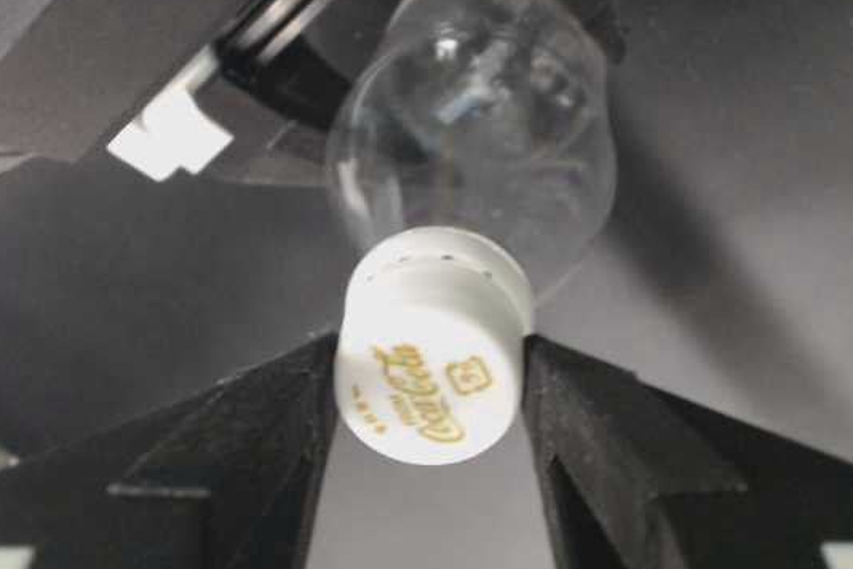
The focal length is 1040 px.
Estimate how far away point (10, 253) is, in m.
0.404
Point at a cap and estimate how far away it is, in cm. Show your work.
Pixel: (432, 370)
Opposite edges: (417, 464), (447, 228)
Size in pixels = √((447 − 417)² + (464 − 228)²) = 238 px
Real size ≈ 3.8 cm
Depth = focal length × real size / size in pixels = 1040 × 3.8 / 238 = 16.6 cm
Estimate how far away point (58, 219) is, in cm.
39.1
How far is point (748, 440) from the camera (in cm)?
10.1
